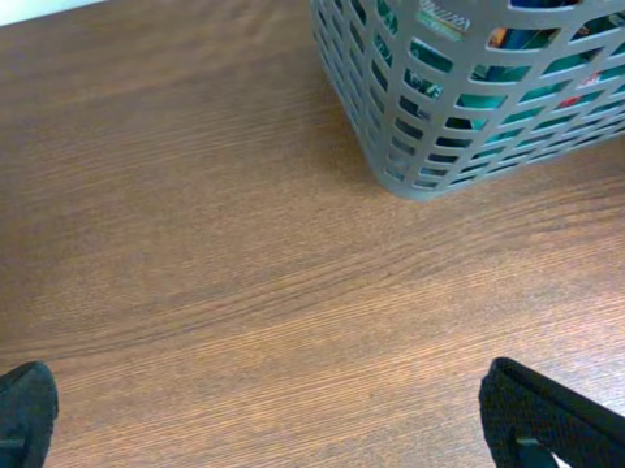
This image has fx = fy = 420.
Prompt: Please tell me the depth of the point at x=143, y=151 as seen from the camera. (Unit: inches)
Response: 15.8

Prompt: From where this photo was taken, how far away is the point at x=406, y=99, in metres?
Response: 0.253

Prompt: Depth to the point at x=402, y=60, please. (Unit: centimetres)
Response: 22.1

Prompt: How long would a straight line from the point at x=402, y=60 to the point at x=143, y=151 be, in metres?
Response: 0.279

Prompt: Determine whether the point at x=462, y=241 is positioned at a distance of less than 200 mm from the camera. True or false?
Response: False.

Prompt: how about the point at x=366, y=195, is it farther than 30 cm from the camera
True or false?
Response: True.

